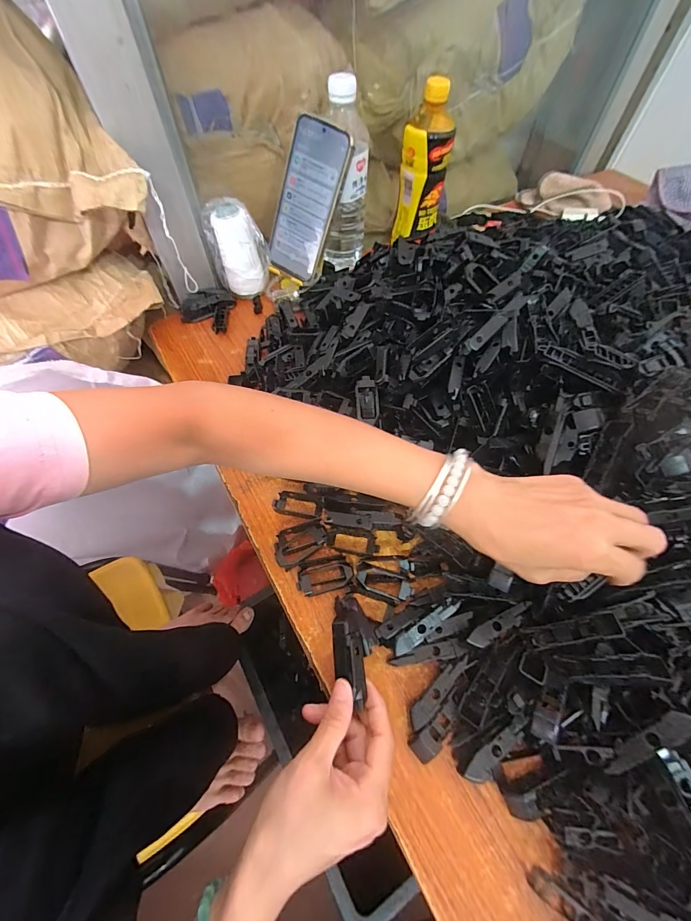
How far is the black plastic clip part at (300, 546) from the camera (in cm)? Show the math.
Opposite edges: (274, 556), (326, 530)
Actual span ≈ 5.6 cm
Span in pixels = √((326 − 274)² + (556 − 530)²) = 58 px
Focal length ≈ 350 px
Distance from the camera = focal length × actual span / span in pixels = 350 × 5.6 / 58 = 33.8 cm
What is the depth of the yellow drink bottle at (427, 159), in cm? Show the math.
Opposite edges: (435, 74), (416, 238)
Actual span ≈ 23.9 cm
Span in pixels = √((435 − 416)² + (238 − 74)²) = 165 px
Distance from the camera = focal length × actual span / span in pixels = 350 × 23.9 / 165 = 50.7 cm
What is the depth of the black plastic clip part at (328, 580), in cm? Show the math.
Opposite edges: (297, 585), (353, 571)
Actual span ≈ 5.2 cm
Span in pixels = √((353 − 297)² + (585 − 571)²) = 58 px
Distance from the camera = focal length × actual span / span in pixels = 350 × 5.2 / 58 = 31.4 cm
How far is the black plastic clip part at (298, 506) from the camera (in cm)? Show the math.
Opposite edges: (275, 500), (323, 509)
Actual span ≈ 5.0 cm
Span in pixels = √((323 − 275)² + (509 − 500)²) = 49 px
Distance from the camera = focal length × actual span / span in pixels = 350 × 5.0 / 49 = 35.7 cm
